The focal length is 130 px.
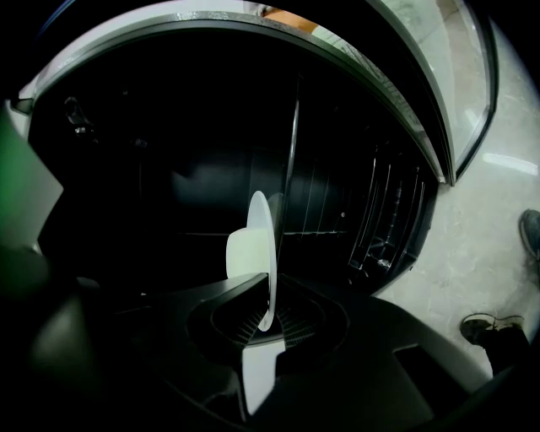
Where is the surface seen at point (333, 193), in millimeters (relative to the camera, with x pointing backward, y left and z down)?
(-430, -226, -72)

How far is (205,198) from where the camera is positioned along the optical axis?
1.079 feet

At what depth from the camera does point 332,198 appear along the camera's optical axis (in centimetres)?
43.5

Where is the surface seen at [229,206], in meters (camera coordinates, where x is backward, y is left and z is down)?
(-0.350, 0.119, -0.021)

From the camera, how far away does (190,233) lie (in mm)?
343

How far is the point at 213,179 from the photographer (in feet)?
1.051

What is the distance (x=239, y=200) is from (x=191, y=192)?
0.442ft

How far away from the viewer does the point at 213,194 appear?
0.332 m

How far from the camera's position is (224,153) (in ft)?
0.996

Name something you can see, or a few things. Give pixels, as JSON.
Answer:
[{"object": "plate", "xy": [259, 240]}]

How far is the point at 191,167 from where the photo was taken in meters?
0.296

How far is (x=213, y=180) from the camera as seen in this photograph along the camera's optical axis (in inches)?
12.62
